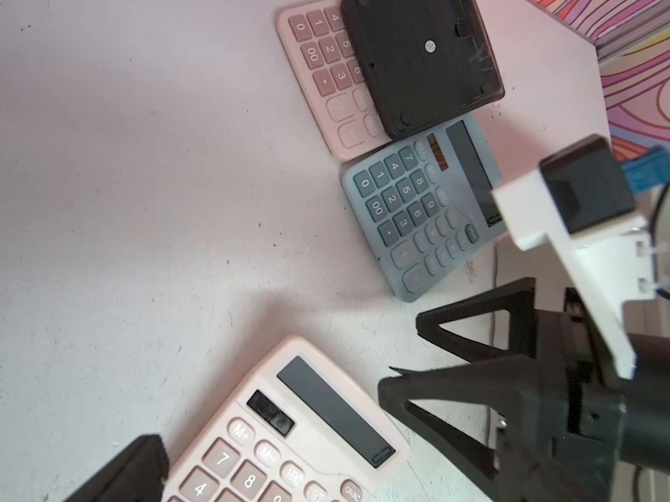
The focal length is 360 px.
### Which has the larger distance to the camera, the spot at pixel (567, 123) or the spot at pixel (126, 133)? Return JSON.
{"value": "spot at pixel (567, 123)"}

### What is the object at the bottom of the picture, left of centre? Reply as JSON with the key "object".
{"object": "pink calculator"}

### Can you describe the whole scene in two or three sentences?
Pink and blue calculators and a black plastic item lie on a pale, lightly marked surface. Black gripper fingers and a white bracket reach in from the right. A colourful swirling pattern shows in the top right corner.

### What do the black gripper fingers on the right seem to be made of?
They seem to be made of plastic.

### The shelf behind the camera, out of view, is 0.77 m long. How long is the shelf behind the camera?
0.77 m

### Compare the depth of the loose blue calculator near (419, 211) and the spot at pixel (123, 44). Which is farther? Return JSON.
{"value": "loose blue calculator near (419, 211)"}

